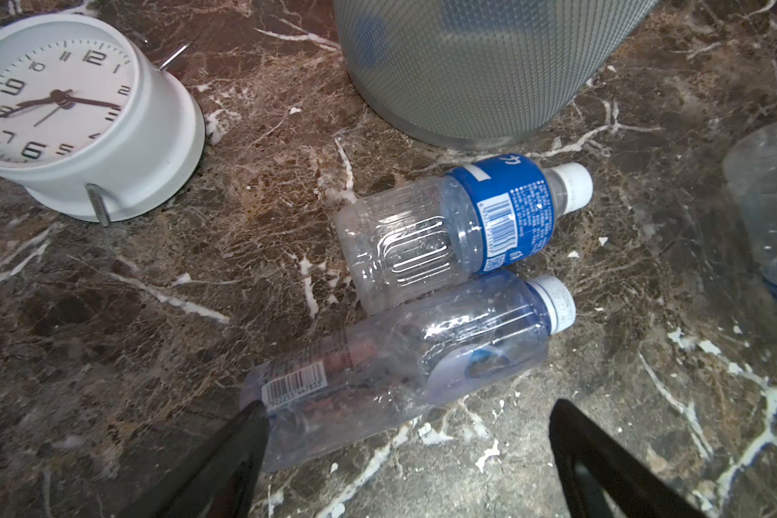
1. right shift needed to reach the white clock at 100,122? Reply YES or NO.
NO
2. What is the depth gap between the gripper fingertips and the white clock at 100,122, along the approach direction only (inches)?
about 5.0 in
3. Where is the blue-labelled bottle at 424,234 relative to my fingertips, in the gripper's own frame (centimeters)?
right: 1.1 cm, up: 2.4 cm, forward: 8.0 cm
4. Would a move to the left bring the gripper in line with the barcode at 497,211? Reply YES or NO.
NO
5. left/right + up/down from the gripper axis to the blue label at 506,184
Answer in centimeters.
right: 5.6 cm, up: 4.5 cm
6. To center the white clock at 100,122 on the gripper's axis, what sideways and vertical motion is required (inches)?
left: 7.1 in, up: 2.8 in
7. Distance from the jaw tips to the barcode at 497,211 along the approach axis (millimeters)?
about 86 mm
